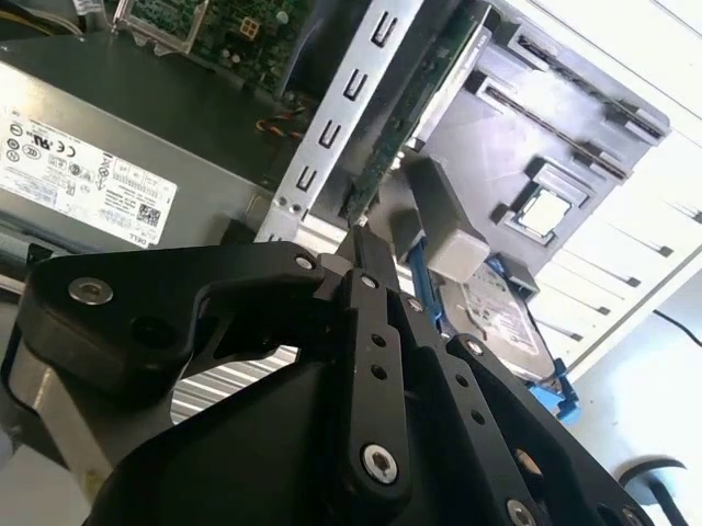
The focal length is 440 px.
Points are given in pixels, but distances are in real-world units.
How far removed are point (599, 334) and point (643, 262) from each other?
0.090m

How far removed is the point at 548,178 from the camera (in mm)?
350

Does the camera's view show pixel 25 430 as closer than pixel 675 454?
Yes

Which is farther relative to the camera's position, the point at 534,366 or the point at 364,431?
the point at 534,366

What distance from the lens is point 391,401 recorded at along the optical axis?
0.075m

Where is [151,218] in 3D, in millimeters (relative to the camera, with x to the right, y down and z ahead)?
(-100, -22, 217)

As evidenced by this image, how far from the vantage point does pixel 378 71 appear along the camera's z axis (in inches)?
6.56

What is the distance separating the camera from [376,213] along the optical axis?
14.86 inches

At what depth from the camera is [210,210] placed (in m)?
0.214

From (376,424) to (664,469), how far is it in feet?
7.789

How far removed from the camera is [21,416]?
7.4 cm

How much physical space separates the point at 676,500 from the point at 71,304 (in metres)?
2.650

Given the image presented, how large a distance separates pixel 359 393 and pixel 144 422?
0.112 ft

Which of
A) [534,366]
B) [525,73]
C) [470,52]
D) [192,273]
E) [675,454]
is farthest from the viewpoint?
[675,454]

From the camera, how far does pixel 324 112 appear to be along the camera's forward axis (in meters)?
0.175

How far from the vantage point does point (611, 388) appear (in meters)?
1.558

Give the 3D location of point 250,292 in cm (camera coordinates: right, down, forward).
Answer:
(-2.2, 0.7, 9.5)

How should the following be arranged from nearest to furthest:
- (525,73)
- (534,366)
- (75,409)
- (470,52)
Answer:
(75,409) → (470,52) → (534,366) → (525,73)

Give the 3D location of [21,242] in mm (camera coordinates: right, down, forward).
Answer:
(-164, -10, 214)

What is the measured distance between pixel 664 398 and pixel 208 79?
1.904m

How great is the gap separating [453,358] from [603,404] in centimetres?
184.2

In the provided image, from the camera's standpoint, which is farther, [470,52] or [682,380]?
[682,380]

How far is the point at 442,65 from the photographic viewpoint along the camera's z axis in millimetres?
258
